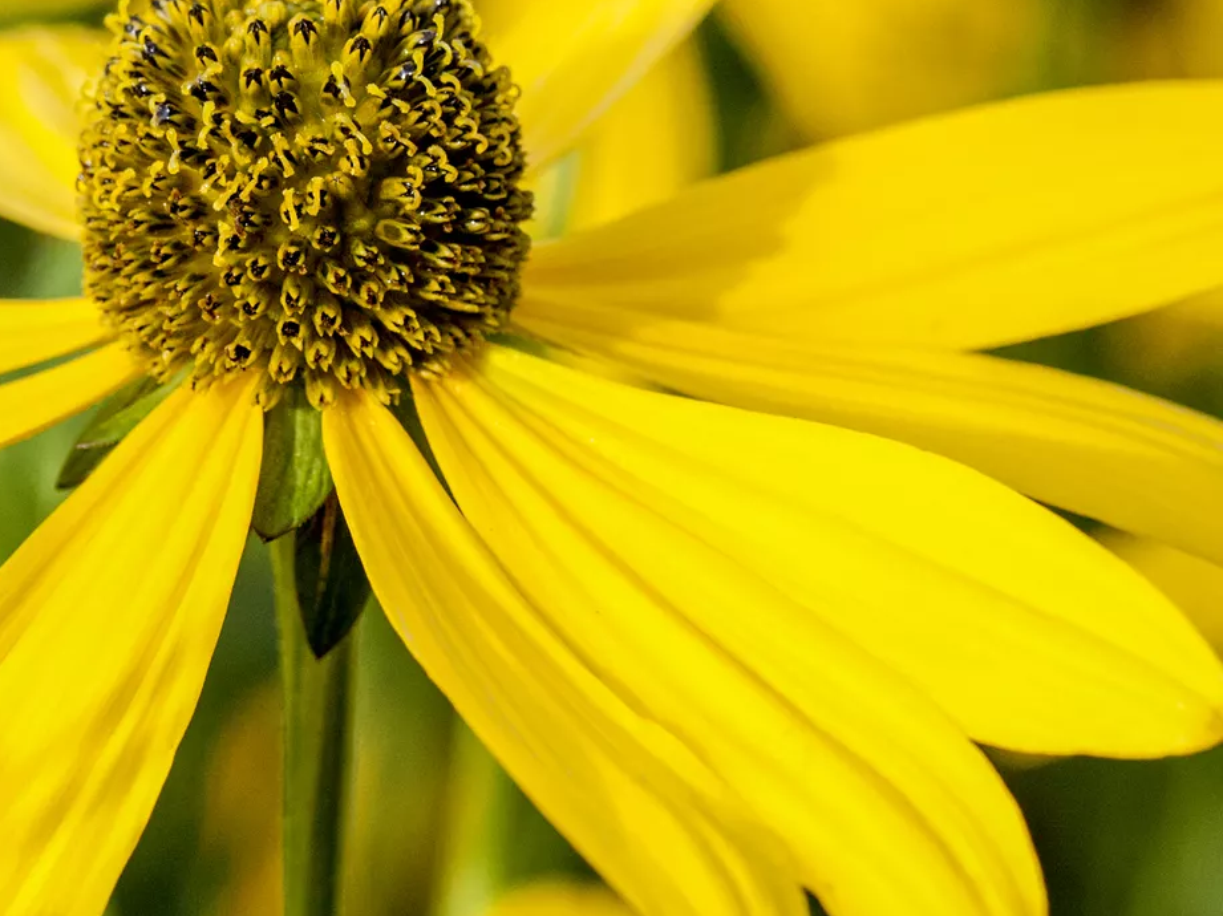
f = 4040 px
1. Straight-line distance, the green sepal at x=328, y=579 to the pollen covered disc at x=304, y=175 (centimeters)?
3.0 centimeters.
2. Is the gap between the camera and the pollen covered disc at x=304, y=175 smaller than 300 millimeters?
Yes.
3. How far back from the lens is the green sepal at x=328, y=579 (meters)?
0.158 meters.
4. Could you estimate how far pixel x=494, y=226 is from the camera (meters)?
0.179 meters.
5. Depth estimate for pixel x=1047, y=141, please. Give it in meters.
0.178 meters.
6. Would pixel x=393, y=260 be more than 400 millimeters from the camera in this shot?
No.
